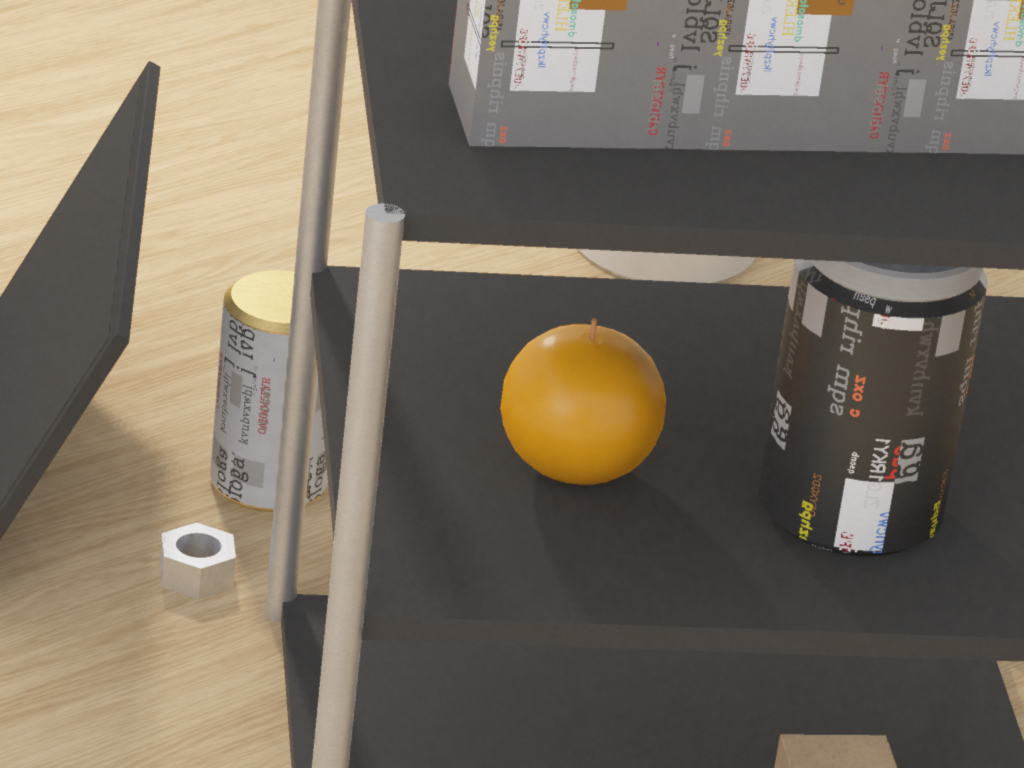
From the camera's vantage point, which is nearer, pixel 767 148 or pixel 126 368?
pixel 767 148

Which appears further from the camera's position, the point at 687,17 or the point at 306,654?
the point at 306,654

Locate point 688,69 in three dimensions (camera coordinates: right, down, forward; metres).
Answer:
(0.076, -0.135, 1.684)

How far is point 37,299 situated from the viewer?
2.210 metres

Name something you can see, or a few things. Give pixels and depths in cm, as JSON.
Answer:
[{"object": "jar", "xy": [869, 402], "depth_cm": 176.7}]

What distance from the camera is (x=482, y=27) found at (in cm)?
165.7

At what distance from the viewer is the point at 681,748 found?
6.618 feet

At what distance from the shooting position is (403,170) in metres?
1.662

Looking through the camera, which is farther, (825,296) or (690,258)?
(690,258)

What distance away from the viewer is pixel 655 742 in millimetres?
2019

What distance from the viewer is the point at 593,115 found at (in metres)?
1.688

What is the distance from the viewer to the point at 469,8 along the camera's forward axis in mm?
1687

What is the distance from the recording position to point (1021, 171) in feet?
5.648

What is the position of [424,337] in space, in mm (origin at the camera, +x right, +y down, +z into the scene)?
(-43, -23, 1947)

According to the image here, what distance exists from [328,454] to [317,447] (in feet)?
1.082

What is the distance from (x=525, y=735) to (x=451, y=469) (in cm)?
22.2

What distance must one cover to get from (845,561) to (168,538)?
1.507ft

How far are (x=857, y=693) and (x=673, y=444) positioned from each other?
25.7 cm
